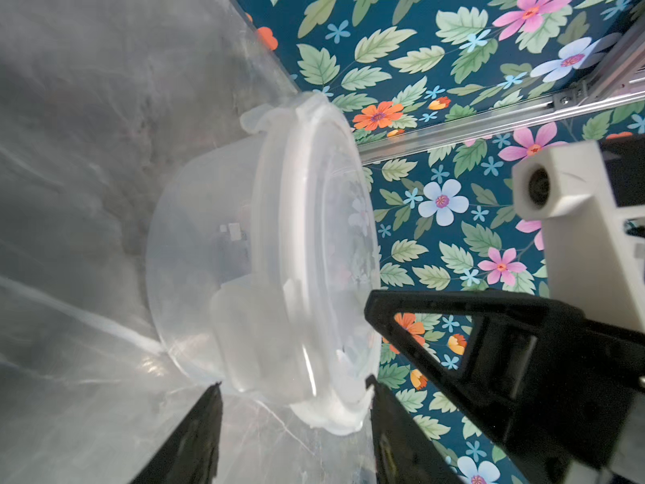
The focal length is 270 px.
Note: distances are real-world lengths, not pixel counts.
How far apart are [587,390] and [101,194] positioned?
0.204m

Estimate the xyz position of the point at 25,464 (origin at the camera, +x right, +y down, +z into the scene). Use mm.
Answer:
(-96, 67, 79)

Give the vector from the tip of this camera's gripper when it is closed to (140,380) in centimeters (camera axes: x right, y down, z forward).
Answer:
(-7.6, 0.8, 2.2)

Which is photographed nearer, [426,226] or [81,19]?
[81,19]

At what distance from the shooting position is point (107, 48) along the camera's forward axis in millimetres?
116

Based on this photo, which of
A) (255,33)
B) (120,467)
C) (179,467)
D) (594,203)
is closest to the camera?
(179,467)

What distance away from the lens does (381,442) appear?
0.241 ft

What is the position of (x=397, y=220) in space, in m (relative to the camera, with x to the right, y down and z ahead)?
(0.157, -0.044, 0.591)

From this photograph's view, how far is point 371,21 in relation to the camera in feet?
0.984

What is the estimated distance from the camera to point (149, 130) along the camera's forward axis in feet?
0.438

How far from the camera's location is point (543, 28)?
34.9 cm

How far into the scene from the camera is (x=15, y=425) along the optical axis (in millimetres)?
77

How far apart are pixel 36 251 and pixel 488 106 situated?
0.615m

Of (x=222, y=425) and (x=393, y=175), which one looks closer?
(x=222, y=425)

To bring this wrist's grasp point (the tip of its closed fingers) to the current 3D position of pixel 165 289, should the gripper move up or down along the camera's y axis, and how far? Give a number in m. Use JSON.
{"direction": "up", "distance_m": 0.029}

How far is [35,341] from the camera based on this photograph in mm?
84

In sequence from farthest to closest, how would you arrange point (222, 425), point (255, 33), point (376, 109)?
point (376, 109), point (255, 33), point (222, 425)

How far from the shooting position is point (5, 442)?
0.075m

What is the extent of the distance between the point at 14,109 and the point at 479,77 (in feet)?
1.672

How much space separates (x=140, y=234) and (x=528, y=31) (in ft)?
1.539

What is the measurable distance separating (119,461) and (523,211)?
224 mm

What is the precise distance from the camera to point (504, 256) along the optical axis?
531 millimetres

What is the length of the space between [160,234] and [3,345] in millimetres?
67

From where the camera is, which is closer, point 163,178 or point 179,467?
point 179,467

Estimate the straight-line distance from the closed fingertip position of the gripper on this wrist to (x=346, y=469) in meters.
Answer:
0.357

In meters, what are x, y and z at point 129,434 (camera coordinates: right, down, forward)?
(-0.084, 0.078, 0.110)

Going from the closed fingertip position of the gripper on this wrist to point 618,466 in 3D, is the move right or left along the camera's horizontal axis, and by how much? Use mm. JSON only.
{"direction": "right", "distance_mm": 97}
